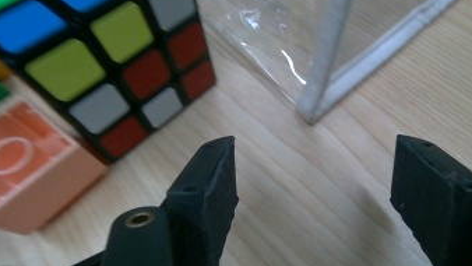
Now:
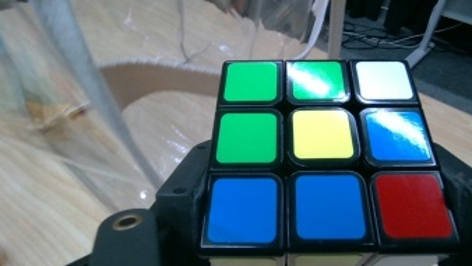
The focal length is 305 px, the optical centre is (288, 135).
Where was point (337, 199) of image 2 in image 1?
out of view
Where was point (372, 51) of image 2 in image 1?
out of view
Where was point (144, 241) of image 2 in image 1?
on the gripper
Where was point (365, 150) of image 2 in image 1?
moved
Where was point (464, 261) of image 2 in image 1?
on the gripper
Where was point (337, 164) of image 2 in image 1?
moved
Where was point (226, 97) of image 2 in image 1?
moved
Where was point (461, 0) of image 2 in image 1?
out of view
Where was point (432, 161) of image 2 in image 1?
on the gripper
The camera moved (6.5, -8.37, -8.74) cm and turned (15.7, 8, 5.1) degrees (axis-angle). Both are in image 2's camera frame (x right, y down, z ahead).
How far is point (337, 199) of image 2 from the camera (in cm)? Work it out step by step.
Same point in image 1: out of view, so can't triangulate
Estimated depth: about 7.2 cm
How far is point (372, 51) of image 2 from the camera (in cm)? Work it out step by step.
Same point in image 1: out of view, so can't triangulate
Estimated depth: about 180.1 cm
